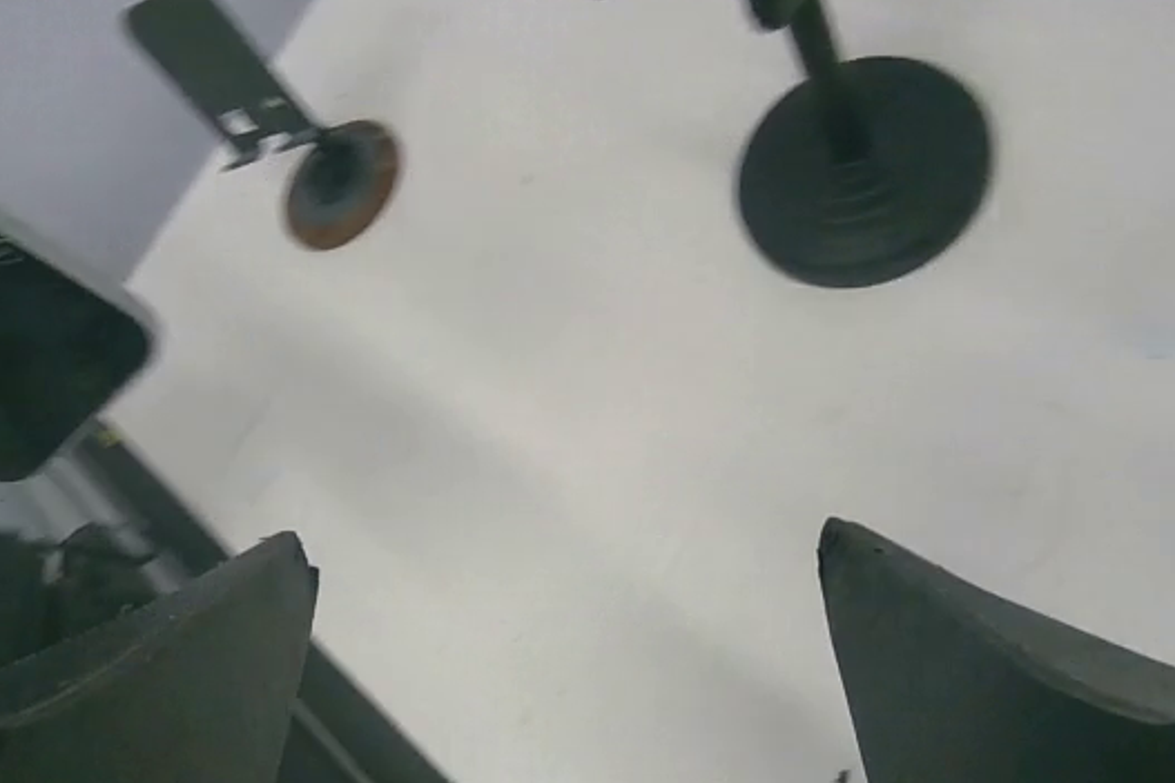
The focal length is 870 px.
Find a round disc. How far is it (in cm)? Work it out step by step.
Position in the image: (834, 224)
Edge pixels: (749, 231), (982, 114)
Apparent span = sqrt((982 - 749)^2 + (231 - 114)^2) = 261 px
Actual span: about 10.7 cm
Distance = focal length * actual span / apparent span = 870 * 10.7 / 261 = 35.7 cm
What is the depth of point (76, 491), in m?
0.586
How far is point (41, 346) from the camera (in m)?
0.221
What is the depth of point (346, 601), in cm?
45.1
